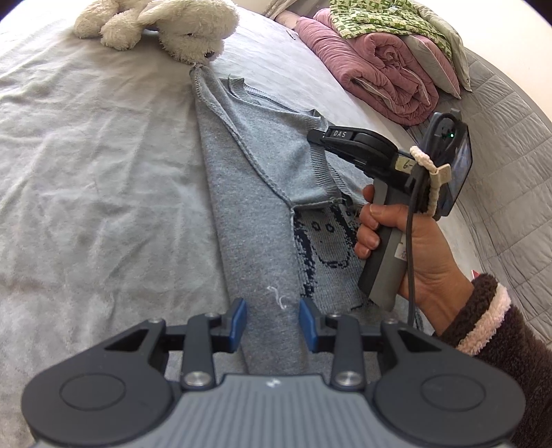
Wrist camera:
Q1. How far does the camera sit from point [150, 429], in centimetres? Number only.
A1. 4

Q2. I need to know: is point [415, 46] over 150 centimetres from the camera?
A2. No

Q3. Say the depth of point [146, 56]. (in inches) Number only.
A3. 10

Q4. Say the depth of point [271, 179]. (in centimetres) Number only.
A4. 23

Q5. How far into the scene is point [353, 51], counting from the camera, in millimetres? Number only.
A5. 701

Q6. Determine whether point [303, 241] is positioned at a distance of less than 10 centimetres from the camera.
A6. No

